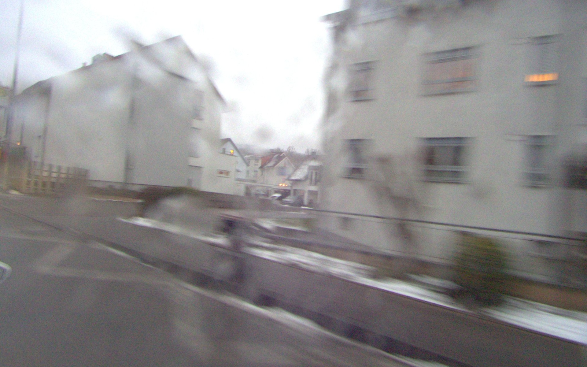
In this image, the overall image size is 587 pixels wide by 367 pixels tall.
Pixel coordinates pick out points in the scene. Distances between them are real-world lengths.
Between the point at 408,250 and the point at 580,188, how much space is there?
8.62 feet

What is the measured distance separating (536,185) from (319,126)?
6.98m

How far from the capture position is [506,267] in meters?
4.42

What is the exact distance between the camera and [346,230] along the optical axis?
36.4 ft

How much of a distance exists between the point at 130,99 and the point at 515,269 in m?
21.1

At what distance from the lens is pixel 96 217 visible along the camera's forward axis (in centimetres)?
914

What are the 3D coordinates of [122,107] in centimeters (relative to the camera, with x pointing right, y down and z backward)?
(-1074, -505, -1874)

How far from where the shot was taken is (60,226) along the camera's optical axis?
6.98m

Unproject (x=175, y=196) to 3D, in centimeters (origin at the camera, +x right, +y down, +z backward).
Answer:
(-326, 14, -822)

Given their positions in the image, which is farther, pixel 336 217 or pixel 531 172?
pixel 336 217

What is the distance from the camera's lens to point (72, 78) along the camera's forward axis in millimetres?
16691

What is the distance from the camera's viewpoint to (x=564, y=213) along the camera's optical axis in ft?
26.4

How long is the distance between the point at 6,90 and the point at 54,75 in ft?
16.9

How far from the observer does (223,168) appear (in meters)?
24.9

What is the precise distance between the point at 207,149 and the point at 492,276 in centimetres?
2196

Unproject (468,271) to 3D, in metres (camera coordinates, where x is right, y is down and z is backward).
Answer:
(2.76, 1.22, -4.79)

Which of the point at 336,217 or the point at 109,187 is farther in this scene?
the point at 109,187

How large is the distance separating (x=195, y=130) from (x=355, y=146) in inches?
607

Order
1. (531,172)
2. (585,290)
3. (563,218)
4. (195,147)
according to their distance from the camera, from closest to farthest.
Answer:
(585,290) < (563,218) < (531,172) < (195,147)

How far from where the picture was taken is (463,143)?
30.9 ft

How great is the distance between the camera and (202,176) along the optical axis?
23494 mm

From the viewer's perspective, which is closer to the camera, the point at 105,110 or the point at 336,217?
the point at 336,217

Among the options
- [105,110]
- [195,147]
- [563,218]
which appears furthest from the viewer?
[195,147]
